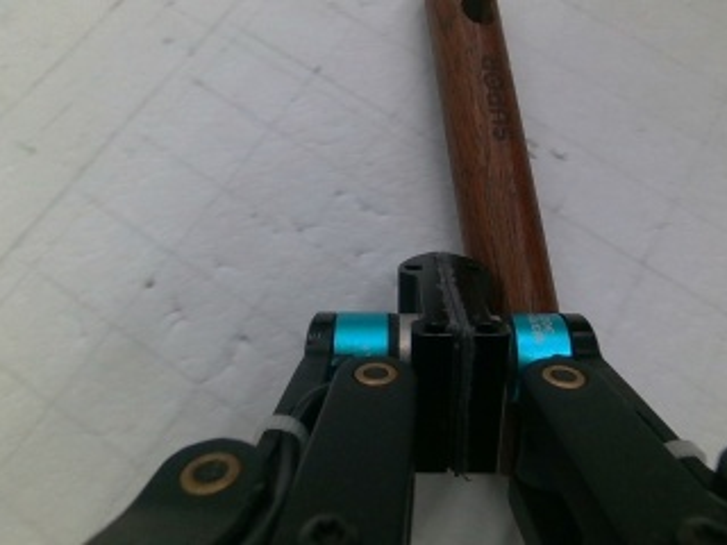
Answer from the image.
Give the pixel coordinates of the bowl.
I don't see a bowl.
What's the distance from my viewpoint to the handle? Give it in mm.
92 millimetres
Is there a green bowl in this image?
no
